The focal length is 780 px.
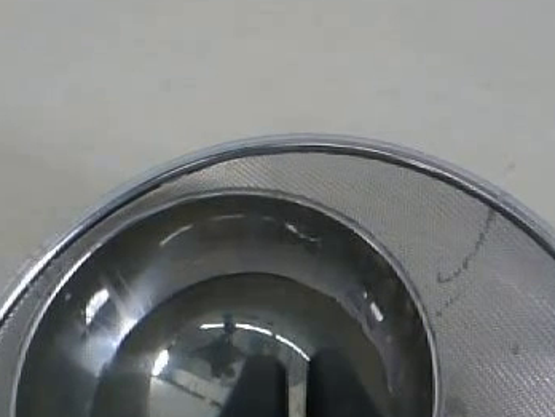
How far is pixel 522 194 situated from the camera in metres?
0.362

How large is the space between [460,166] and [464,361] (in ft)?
0.359

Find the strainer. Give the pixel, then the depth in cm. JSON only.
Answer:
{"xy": [538, 376], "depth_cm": 27.3}

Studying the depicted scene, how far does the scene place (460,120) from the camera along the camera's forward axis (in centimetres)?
38.9

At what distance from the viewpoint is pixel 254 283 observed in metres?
0.304

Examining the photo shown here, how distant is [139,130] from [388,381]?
198 millimetres

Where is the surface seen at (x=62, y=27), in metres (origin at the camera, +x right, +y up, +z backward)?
(-0.124, 0.104, -0.457)

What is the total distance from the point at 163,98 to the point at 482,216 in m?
0.202

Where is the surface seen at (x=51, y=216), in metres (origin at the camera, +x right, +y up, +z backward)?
(-0.109, -0.004, -0.383)

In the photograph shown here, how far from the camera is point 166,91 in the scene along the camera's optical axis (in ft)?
1.380

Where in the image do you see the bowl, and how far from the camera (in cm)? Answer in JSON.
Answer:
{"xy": [187, 310], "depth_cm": 30.0}

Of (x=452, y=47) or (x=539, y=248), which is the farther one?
(x=452, y=47)

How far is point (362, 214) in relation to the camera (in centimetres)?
28.7

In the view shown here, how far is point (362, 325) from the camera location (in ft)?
0.964

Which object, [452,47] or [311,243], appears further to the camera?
[452,47]

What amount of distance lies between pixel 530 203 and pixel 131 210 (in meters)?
0.181

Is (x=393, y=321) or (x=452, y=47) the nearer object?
(x=393, y=321)

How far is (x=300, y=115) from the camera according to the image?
1.318ft

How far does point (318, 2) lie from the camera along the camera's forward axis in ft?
1.469
